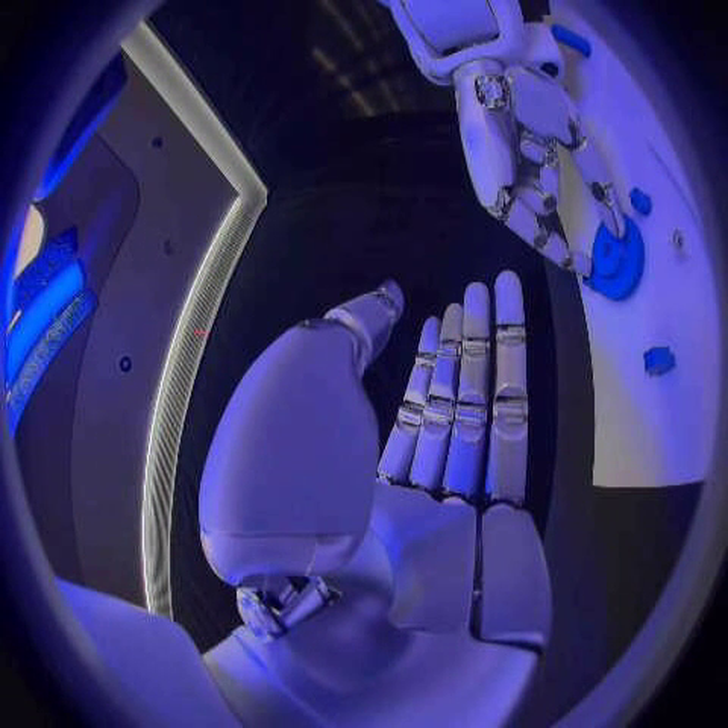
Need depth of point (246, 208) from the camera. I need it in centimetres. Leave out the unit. 113.4
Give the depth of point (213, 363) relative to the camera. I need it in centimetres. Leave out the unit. 94.5
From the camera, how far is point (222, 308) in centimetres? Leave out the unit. 105.2
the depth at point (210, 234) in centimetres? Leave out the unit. 96.5
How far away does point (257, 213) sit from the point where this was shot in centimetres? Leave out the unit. 120.7
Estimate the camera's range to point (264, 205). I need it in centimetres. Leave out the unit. 124.5
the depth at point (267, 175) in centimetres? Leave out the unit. 118.5
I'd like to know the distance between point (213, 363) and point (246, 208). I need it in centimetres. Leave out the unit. 90.0
